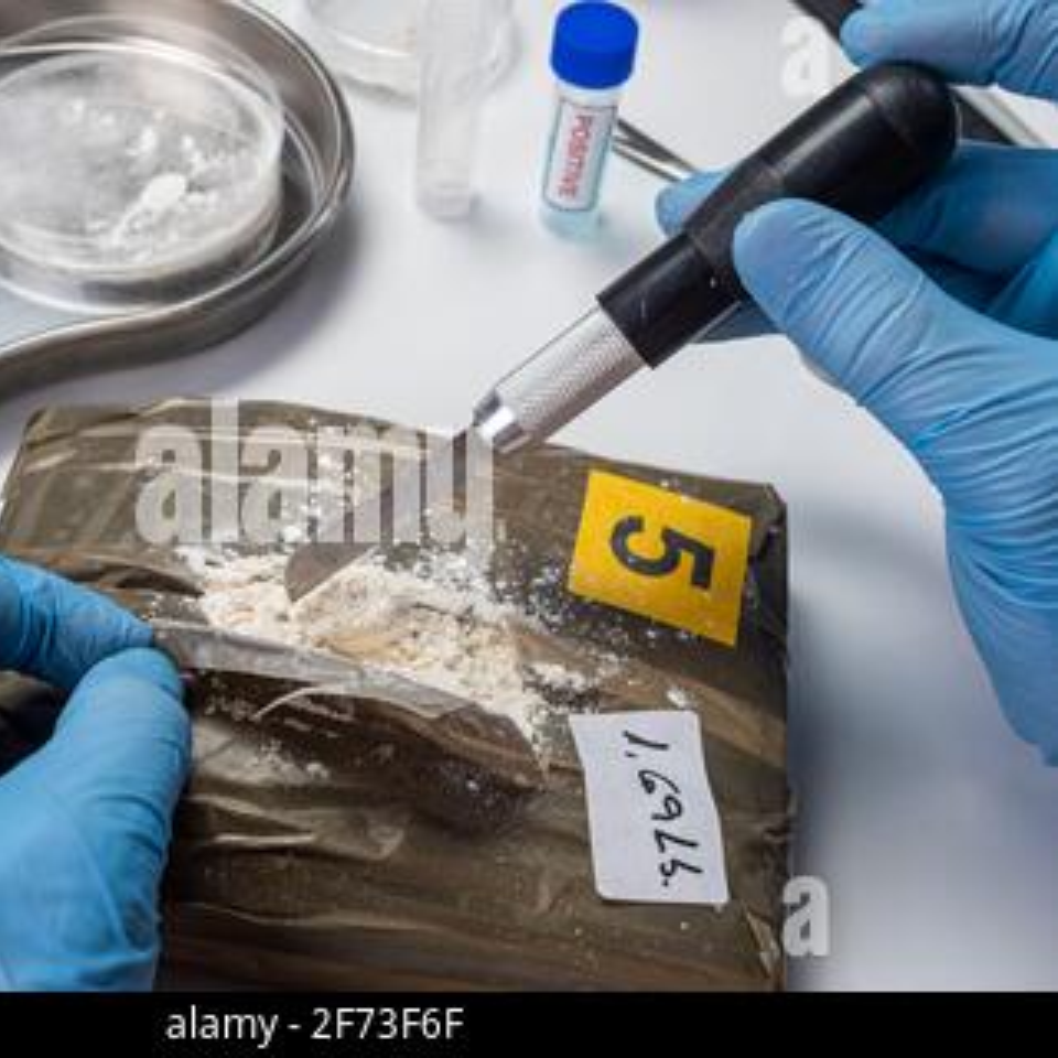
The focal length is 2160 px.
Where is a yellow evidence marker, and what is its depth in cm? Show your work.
Pixel: (662, 557)
Edge pixels: (583, 517), (742, 596)
Apparent size = sqrt((742 - 583)^2 + (596 - 517)^2) = 178 px
True size: about 4.0 cm
Distance from the camera = focal length * true size / apparent size = 2160 * 4.0 / 178 = 48.5 cm
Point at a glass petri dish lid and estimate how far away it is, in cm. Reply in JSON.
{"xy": [114, 160], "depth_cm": 60.3}
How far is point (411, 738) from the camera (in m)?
0.45
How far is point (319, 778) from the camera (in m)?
0.45
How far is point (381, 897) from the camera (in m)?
0.44
